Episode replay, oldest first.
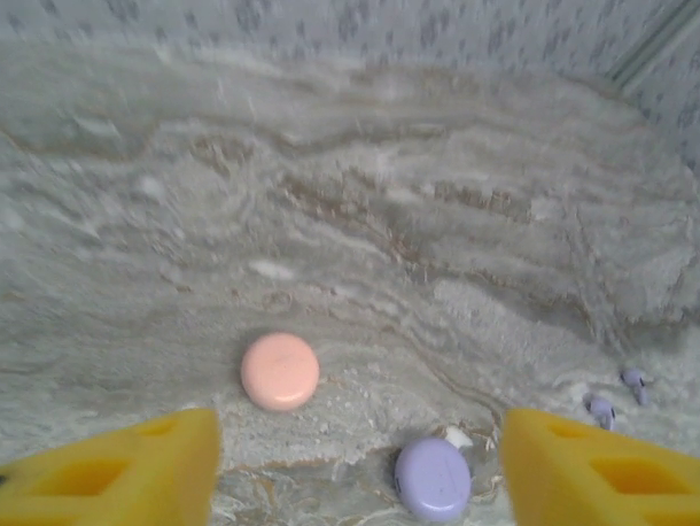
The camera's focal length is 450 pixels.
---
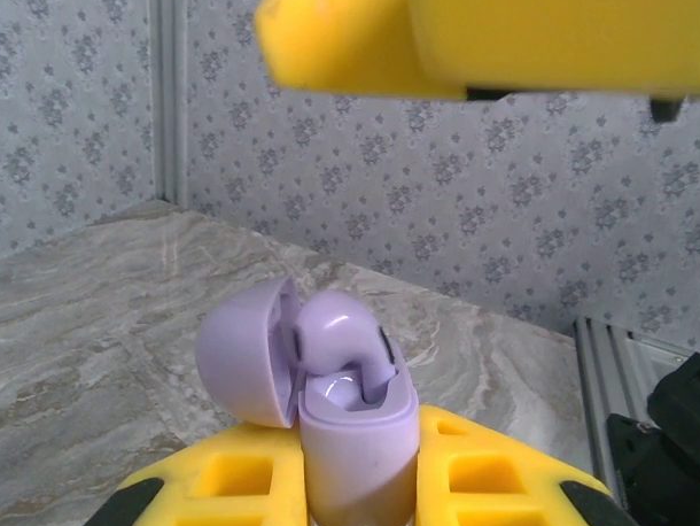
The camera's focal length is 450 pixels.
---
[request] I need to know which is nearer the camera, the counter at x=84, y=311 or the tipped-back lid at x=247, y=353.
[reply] The tipped-back lid is in front.
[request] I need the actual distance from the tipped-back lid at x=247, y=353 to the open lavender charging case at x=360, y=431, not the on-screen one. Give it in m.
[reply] About 0.022 m.
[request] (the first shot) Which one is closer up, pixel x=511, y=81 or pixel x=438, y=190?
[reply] It looks like pixel x=438, y=190 is nearer.
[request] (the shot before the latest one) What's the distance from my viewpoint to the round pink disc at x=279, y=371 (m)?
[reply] About 0.279 m from the camera.
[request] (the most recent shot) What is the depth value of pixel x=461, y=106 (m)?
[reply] Roughly 0.622 m.
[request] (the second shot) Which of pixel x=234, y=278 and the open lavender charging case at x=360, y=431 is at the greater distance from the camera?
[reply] Pixel x=234, y=278, it's more distant.
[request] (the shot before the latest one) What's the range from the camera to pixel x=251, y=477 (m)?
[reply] It's about 0.260 m away.
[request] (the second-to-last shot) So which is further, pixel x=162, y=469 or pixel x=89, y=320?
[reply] Pixel x=89, y=320 is farther.
